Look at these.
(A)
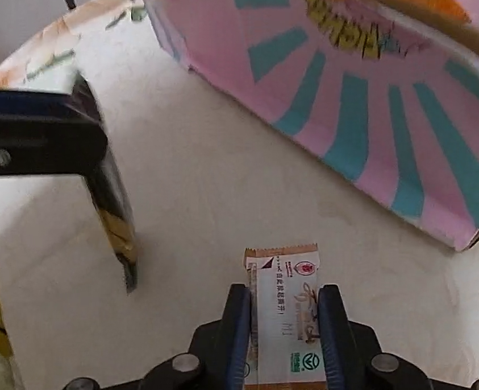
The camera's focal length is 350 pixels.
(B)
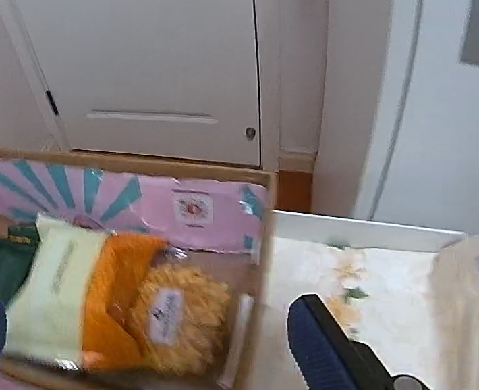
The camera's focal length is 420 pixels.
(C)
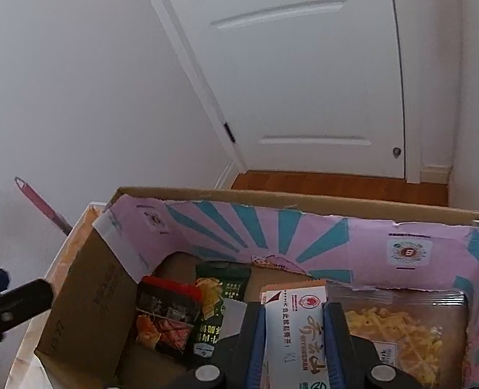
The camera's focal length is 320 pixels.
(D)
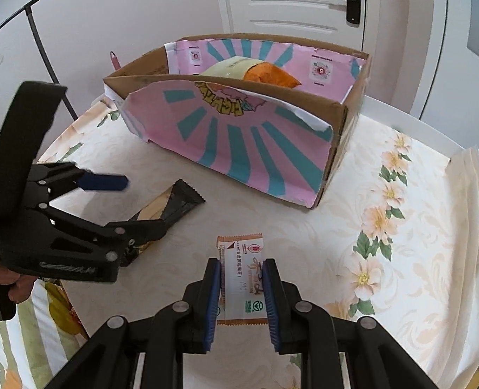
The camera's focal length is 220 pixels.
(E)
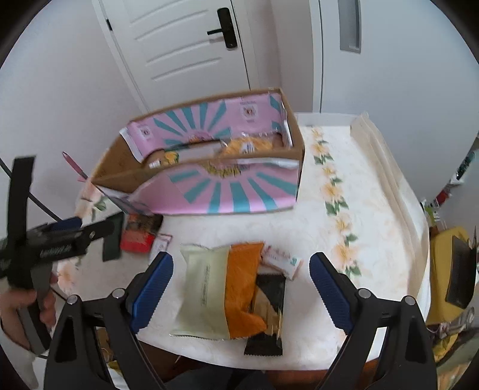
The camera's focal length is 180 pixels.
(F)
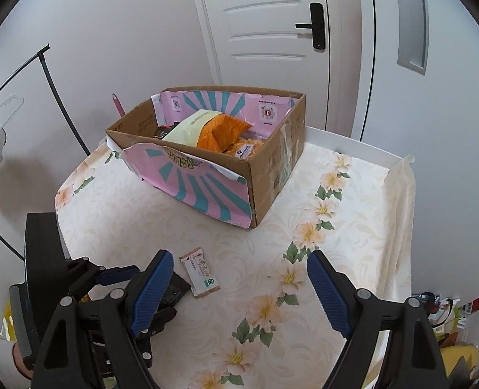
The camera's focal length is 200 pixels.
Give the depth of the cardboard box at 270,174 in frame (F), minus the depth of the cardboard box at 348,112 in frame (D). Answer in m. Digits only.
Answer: 0.099
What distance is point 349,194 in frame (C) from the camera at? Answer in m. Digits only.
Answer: 1.269
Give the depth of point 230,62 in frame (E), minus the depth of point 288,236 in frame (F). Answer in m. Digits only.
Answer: 0.626
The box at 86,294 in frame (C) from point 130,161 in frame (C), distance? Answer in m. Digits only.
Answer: 0.879
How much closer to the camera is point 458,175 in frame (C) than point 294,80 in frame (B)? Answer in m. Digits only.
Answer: 0.332
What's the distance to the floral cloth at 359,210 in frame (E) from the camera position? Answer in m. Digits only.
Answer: 0.229
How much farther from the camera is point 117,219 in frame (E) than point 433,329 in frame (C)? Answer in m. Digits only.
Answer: 0.120
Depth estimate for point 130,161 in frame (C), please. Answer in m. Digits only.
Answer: 1.069
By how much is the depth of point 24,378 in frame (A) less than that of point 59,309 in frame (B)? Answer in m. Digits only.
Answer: 0.091
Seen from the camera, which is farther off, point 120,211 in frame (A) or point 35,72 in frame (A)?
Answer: point 35,72 in frame (A)
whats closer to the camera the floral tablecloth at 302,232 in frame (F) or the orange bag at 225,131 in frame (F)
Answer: floral tablecloth
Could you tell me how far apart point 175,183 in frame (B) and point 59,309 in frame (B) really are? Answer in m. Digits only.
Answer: 0.120
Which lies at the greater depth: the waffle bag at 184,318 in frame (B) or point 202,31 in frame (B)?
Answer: point 202,31 in frame (B)
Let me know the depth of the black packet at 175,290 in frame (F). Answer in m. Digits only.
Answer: 0.185
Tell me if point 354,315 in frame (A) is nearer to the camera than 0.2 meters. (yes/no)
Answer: yes
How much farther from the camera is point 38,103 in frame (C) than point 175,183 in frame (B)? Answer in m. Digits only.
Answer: 0.450
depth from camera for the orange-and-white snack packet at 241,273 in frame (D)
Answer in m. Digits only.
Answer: 0.118
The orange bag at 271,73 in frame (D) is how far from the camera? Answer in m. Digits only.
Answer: 0.204
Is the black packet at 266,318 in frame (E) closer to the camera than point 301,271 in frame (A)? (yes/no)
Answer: no
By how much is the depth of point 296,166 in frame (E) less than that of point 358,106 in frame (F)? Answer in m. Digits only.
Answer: 0.062
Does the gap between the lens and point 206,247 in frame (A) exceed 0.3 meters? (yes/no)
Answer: no
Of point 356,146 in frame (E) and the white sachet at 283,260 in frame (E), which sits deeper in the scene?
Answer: point 356,146 in frame (E)
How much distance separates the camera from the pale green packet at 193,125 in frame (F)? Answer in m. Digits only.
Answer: 0.253
